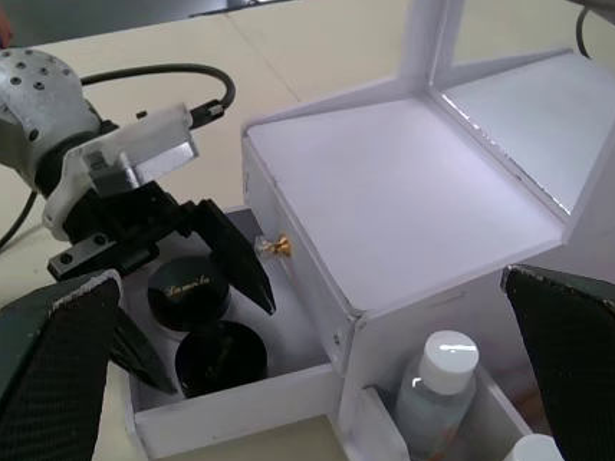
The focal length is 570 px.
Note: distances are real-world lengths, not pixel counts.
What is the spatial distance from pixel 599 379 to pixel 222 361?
0.275 m

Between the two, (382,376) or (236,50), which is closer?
(382,376)

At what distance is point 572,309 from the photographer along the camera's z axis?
0.086 m

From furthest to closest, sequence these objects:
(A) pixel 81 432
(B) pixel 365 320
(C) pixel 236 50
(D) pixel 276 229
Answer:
(C) pixel 236 50 > (D) pixel 276 229 > (B) pixel 365 320 > (A) pixel 81 432

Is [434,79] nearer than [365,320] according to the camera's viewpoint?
No

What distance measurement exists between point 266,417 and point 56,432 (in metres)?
0.272

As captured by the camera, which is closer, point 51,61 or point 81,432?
point 81,432

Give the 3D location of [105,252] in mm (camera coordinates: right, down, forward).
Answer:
(-102, 11, 279)

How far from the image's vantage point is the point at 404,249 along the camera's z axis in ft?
0.966

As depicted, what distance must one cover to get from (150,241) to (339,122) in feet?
0.479

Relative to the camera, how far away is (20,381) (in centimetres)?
6.1

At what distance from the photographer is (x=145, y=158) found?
0.243 meters

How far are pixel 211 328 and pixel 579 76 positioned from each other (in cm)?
29.5

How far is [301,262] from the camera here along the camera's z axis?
1.012 feet

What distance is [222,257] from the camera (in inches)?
12.93

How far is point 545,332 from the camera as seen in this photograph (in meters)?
0.095

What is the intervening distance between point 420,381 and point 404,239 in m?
0.073

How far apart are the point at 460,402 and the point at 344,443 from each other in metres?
0.089

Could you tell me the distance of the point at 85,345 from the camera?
82mm

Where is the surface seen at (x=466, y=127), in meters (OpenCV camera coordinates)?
(0.100, -0.065, 0.367)

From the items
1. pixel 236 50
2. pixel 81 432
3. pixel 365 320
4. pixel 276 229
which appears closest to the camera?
pixel 81 432

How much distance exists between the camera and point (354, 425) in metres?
0.314

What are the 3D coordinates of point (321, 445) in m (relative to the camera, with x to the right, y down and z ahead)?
(0.008, 0.132, 0.345)
